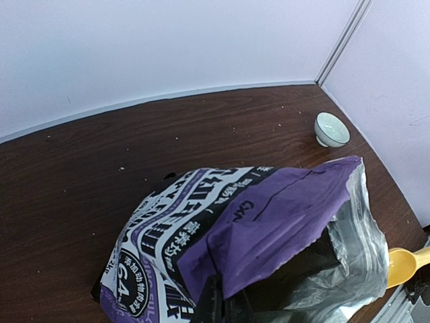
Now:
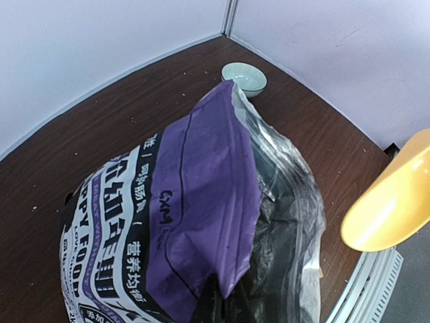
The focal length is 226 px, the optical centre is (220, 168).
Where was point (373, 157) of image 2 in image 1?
[413, 230]
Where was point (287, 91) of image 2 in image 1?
[360, 152]
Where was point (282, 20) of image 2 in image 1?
[371, 88]
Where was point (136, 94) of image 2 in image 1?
[239, 109]
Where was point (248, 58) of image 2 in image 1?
[335, 112]
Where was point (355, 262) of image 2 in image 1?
[376, 311]
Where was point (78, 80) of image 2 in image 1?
[193, 76]
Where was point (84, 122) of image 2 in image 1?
[189, 114]
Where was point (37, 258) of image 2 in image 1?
[110, 213]
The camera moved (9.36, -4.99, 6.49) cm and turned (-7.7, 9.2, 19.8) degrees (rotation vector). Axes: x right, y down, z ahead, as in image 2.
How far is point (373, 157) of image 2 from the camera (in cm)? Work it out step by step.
Match in image 1: (413, 230)
Lens distortion: too large to triangulate
Depth ≈ 53.5 cm
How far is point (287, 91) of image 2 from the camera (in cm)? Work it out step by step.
Match in image 1: (360, 152)
Lens distortion: too large to triangulate
Depth ≈ 59.9 cm
